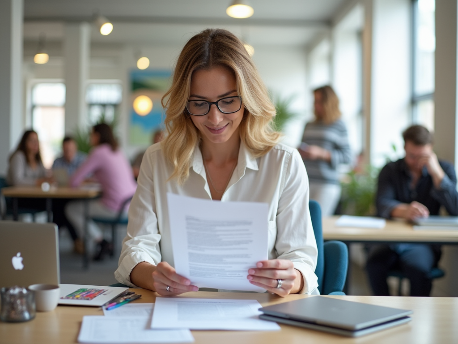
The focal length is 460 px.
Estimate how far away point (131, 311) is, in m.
1.188
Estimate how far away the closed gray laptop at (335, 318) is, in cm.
109.8
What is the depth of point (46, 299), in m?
1.172
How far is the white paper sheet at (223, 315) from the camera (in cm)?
114.6
